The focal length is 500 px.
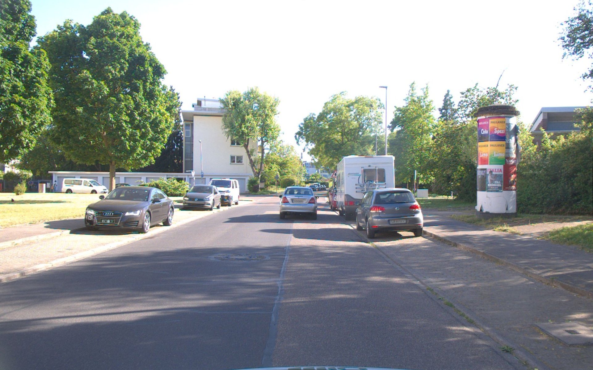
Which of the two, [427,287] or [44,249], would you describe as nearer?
[427,287]

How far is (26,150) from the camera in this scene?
851 inches

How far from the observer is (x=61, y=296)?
7051mm

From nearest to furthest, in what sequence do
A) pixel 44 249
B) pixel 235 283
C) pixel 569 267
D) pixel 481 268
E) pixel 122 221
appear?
pixel 235 283
pixel 569 267
pixel 481 268
pixel 44 249
pixel 122 221

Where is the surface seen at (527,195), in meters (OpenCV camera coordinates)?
(9.84, 0.53, 21.67)

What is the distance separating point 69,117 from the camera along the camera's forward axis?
30.3m

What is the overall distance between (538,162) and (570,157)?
4.67 feet

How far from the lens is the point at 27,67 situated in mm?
21605

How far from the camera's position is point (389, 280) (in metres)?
8.43

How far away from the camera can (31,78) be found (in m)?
22.0

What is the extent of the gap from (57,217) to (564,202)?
19936 millimetres

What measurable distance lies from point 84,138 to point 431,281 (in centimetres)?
2959

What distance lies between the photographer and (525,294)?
7.41 metres

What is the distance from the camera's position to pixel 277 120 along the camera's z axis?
3139 inches

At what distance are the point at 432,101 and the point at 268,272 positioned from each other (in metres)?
65.3

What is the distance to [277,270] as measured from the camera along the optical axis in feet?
30.5

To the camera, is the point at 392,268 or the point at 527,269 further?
the point at 392,268

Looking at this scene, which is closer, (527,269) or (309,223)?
(527,269)

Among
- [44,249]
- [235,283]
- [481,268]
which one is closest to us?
[235,283]

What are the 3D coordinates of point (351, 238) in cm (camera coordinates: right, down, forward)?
(153, 166, 1526)

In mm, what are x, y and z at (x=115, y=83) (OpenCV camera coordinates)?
(-11376, -5746, 30427)

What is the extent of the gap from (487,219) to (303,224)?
275 inches

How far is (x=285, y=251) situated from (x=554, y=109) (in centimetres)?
2413
